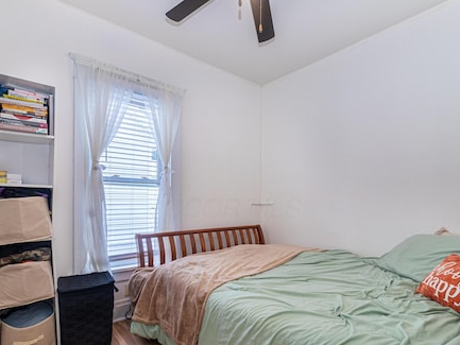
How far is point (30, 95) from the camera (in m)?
1.761
